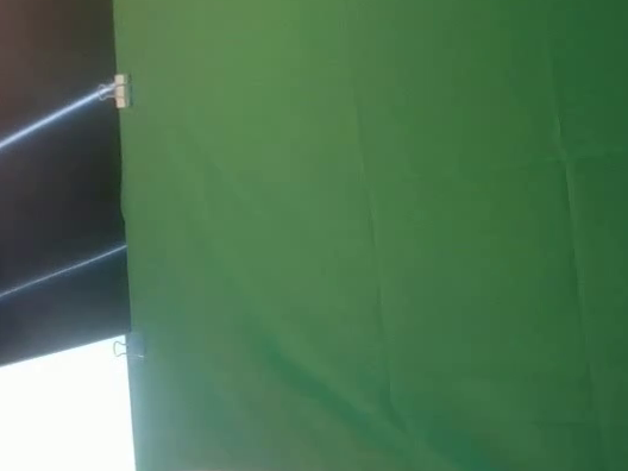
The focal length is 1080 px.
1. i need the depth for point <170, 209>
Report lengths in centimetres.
106.4cm
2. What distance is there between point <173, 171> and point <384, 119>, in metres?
0.255m
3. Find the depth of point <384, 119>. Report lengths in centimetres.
89.6cm
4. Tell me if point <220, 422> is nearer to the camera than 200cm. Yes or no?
yes
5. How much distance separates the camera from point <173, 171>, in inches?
41.7in
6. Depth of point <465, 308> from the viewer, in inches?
33.8in
